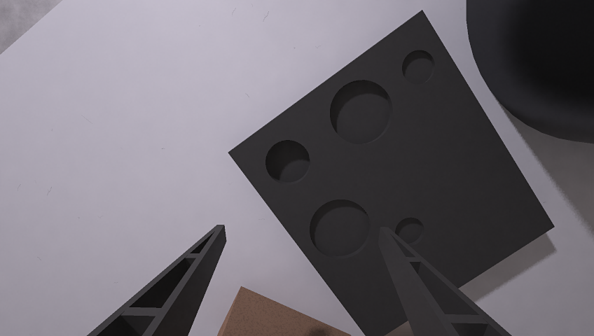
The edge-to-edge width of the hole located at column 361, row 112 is 4.8 cm.
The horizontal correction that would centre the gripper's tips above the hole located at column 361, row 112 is 8.7 cm.
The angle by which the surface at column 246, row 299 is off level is 90 degrees.
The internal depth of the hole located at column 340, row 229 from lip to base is 0.5 cm.
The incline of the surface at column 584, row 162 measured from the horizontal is 0 degrees.
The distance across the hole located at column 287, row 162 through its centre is 3.5 cm.
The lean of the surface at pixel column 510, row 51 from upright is 6 degrees.
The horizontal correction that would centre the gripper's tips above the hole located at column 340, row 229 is 3.8 cm.
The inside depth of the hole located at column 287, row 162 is 1.1 cm.
